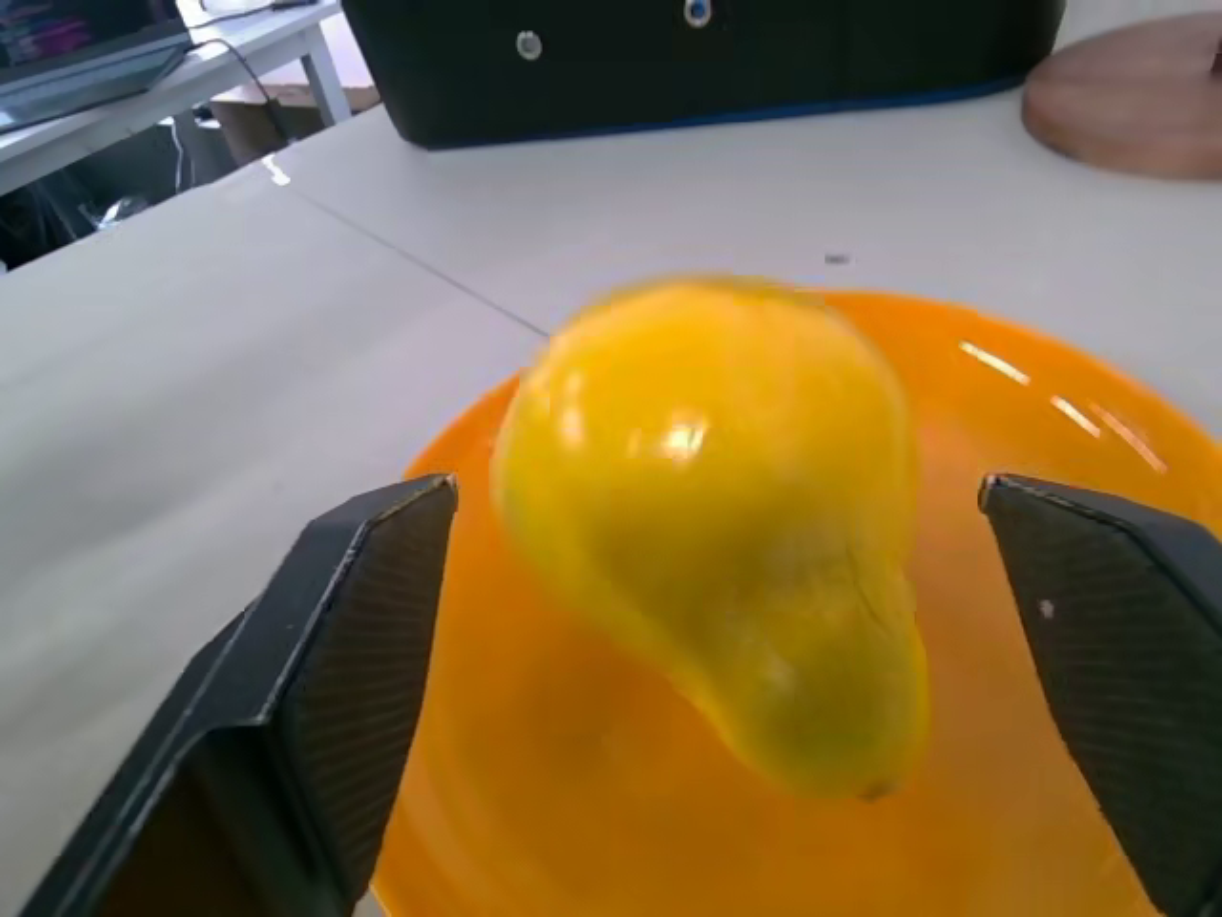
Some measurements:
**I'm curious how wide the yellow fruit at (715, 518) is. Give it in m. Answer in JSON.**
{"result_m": 0.080}

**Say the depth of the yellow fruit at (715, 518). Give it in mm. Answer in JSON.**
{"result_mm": 106}

